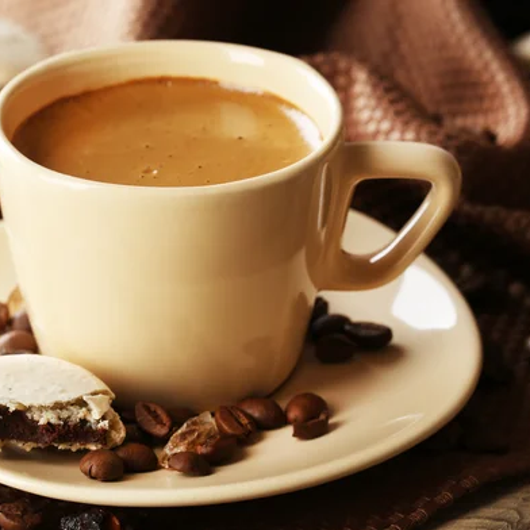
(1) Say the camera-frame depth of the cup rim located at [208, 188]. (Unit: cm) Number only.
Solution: 31.3
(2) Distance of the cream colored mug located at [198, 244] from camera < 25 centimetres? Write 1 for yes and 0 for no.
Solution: 0
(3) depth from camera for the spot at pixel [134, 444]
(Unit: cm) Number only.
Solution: 33.1
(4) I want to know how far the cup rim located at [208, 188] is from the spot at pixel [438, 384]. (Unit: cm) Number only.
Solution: 7.7
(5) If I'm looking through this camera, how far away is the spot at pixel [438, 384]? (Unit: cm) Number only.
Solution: 34.7
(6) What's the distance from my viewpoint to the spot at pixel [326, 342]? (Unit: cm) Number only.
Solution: 36.6
